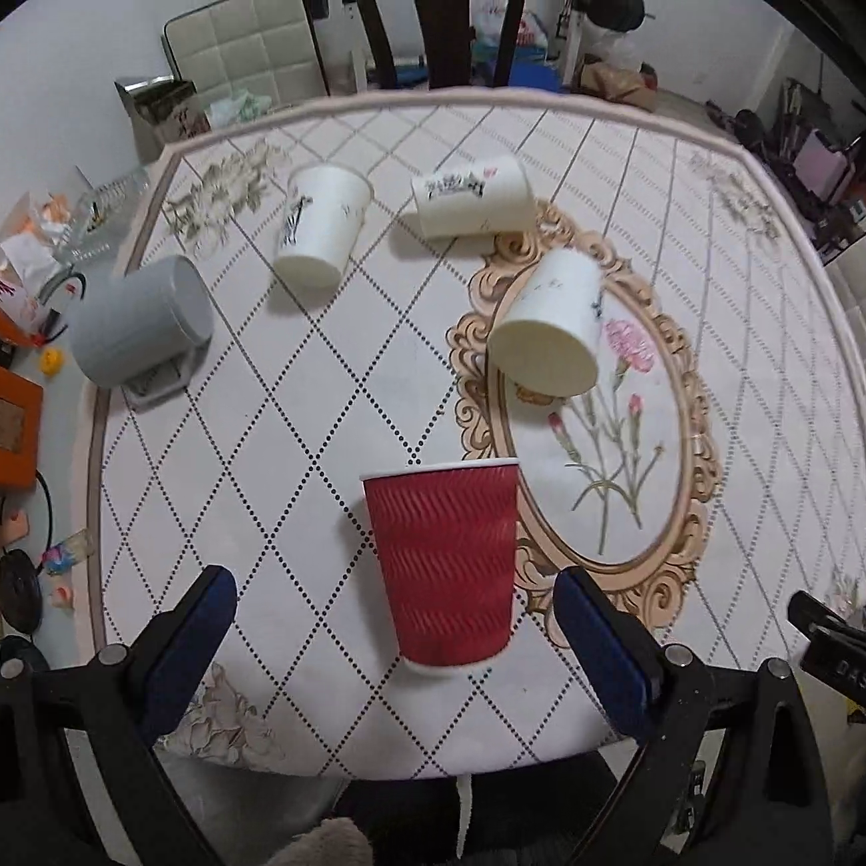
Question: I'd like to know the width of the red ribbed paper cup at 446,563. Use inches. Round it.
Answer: It measures about 3 in.

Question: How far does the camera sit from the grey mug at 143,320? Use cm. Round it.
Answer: I'd estimate 24 cm.

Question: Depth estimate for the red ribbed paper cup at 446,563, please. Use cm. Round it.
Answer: Roughly 19 cm from the viewpoint.

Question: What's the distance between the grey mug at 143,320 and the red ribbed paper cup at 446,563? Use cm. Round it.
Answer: Estimated: 26 cm.

